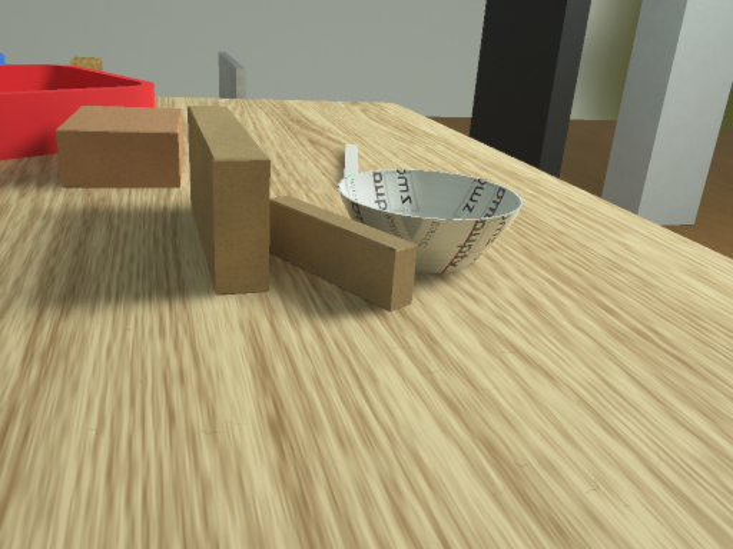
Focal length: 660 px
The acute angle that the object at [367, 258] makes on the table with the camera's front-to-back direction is 46°.
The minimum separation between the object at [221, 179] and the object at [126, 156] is 3.6 centimetres.
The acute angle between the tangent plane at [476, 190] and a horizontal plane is 66°.
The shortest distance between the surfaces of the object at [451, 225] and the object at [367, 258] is 0.8 centimetres.
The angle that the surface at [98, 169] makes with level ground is 90°.
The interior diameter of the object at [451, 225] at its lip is 8.4 centimetres.
